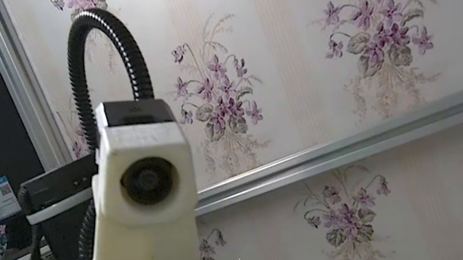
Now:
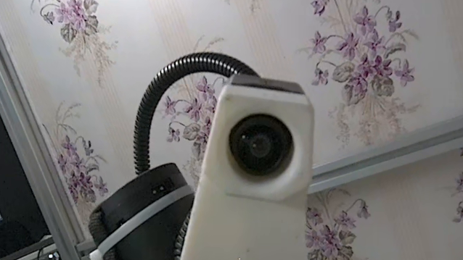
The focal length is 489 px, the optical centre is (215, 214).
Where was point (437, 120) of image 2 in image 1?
[458, 88]
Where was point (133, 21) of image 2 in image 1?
[142, 2]
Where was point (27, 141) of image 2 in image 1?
[41, 129]
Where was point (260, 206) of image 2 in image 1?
moved
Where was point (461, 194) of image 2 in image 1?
out of view
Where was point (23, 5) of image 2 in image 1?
out of view
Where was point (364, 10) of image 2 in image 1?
out of view
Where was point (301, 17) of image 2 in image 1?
out of view
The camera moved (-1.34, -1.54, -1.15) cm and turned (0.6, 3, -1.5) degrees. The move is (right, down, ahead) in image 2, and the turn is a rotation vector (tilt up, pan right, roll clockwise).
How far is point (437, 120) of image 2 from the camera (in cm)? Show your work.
Same point in image 1: (458, 88)
Lens distortion: small, but non-square pixels can throw off triangulation
Depth ~ 56.3 cm
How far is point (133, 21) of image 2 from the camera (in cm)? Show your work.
Same point in image 1: (142, 2)
Lens distortion: small, but non-square pixels can throw off triangulation
Depth ~ 64.6 cm
